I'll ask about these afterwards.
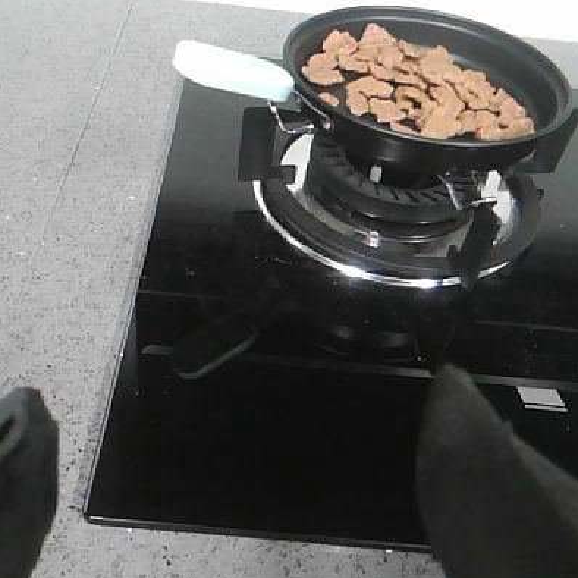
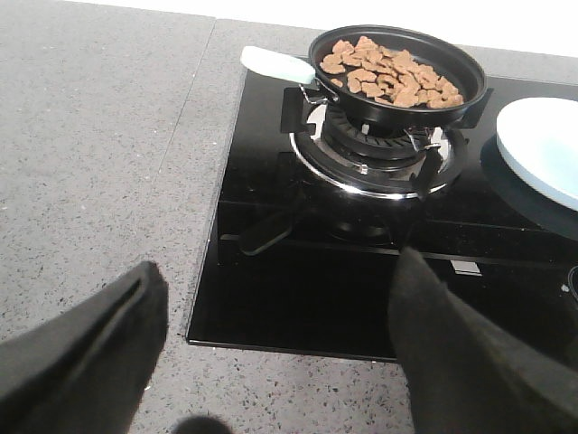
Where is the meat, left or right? right
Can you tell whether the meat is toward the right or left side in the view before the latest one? right
